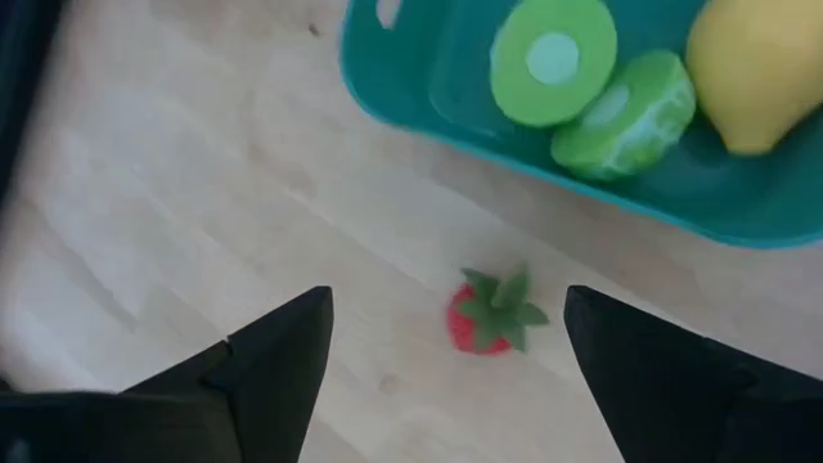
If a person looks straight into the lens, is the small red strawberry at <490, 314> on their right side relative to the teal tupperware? Yes.
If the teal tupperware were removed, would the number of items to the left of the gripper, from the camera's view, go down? No.
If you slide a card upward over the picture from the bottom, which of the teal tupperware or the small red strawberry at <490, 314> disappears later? The teal tupperware.
